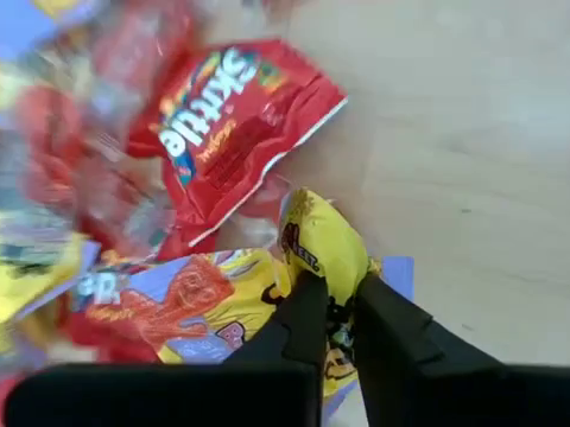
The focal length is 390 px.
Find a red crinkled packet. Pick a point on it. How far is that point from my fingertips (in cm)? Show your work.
Where the fingertips would meet: pixel (338, 281), depth ≈ 10.9 cm
Red crinkled packet: pixel (246, 99), depth ≈ 14.2 cm
Ahead = object depth - fingertip depth = 14.2 - 10.9 = 3.3 cm
Right of the fingertips ≈ -3.1 cm
Down from the fingertips ≈ -6.2 cm
Distance = √(ahead² + right² + down²) = √(3.3² + (-3.1)² + (-6.2)²) = 7.7 cm
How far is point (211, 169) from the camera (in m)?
0.143
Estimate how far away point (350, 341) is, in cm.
9.5
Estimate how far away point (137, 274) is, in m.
0.154
